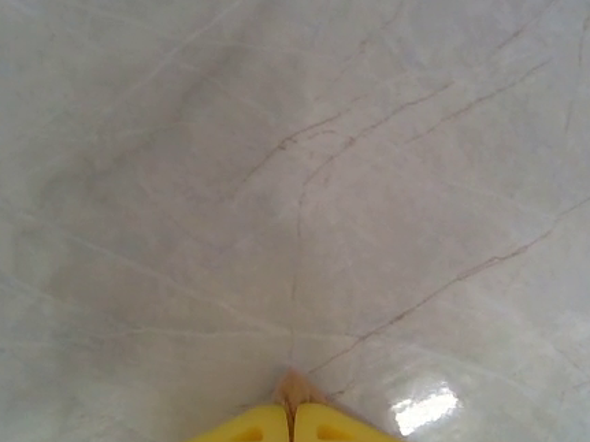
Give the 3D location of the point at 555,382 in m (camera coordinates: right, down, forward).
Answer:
(0.050, 0.031, 0.103)

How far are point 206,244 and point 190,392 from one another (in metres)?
0.026

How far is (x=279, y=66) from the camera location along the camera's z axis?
0.273ft

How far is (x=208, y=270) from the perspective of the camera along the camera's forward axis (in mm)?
88

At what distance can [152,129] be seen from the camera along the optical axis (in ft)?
0.269

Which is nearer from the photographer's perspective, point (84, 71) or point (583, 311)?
point (84, 71)

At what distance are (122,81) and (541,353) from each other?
0.088m

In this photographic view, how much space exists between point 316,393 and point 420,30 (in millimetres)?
63

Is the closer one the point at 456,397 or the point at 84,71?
the point at 84,71

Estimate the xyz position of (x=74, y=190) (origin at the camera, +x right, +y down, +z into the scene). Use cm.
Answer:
(-3.4, -0.5, 8.2)

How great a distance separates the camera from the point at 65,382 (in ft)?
0.286

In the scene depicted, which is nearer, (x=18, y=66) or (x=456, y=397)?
(x=18, y=66)

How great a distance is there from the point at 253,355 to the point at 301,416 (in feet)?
0.046

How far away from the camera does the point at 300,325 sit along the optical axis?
0.302 feet

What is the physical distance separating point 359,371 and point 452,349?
18 millimetres

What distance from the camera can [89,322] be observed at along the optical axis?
0.282 ft

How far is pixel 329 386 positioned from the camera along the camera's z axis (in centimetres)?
9.5

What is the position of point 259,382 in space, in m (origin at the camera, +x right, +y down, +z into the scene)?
(-0.006, 0.028, 0.093)

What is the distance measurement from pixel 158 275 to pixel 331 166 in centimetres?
3.3

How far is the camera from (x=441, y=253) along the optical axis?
94mm

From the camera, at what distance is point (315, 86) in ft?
0.278
